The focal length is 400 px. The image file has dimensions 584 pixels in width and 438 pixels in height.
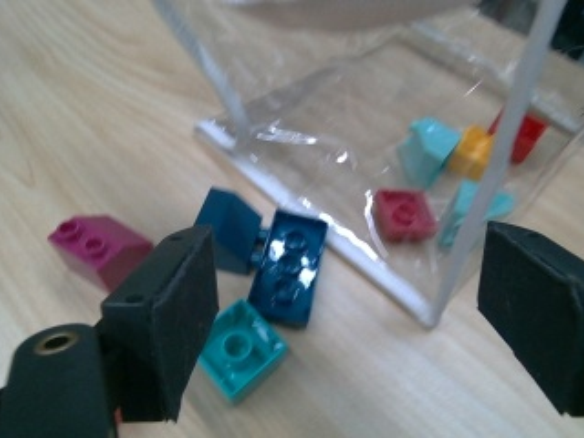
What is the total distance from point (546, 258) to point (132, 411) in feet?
0.269

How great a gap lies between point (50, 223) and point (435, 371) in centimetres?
22.1

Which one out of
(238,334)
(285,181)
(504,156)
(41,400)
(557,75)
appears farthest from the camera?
(557,75)

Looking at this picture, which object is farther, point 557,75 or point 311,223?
point 557,75

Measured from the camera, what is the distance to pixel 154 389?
68 mm

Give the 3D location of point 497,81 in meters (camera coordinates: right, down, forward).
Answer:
(0.188, -0.126, 0.350)

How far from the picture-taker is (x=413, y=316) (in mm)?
211

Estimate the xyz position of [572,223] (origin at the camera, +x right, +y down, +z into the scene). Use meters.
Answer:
(0.194, 0.003, 0.262)

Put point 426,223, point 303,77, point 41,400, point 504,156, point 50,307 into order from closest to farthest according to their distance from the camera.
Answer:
point 41,400 < point 504,156 < point 50,307 < point 426,223 < point 303,77

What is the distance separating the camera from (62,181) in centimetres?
24.6

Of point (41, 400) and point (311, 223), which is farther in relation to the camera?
point (311, 223)

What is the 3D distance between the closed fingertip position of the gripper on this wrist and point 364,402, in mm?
109

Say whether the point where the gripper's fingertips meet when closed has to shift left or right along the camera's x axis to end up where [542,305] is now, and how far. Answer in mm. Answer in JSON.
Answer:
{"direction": "right", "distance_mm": 33}

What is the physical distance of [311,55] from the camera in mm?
350

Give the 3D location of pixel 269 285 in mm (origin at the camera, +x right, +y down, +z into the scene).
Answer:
(-11, 34, 206)

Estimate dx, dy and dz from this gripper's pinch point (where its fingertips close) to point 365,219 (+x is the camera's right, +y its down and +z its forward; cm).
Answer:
(3.1, -0.6, 13.5)

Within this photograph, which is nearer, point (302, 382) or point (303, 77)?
point (302, 382)

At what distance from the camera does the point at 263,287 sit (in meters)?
0.205

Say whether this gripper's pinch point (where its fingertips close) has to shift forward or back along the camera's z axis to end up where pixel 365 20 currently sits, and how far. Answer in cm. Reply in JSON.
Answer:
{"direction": "forward", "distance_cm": 3.0}

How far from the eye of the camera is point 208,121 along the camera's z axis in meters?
0.275

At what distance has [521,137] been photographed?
27.9cm

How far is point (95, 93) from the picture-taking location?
0.971 feet

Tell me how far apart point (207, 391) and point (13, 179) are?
0.569 ft

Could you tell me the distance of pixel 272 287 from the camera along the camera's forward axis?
0.661 ft

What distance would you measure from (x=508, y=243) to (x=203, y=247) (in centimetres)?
6.8

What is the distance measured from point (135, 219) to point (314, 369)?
0.430 ft

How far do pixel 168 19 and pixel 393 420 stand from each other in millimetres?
215
